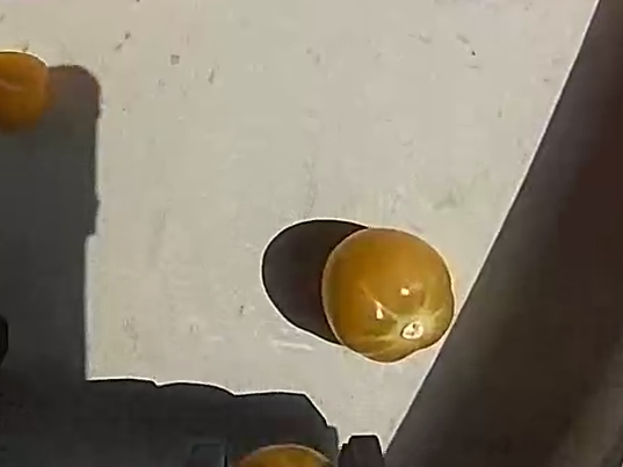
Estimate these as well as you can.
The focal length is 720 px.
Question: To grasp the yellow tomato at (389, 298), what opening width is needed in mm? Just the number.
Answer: 23

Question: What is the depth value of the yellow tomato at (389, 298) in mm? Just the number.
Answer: 120

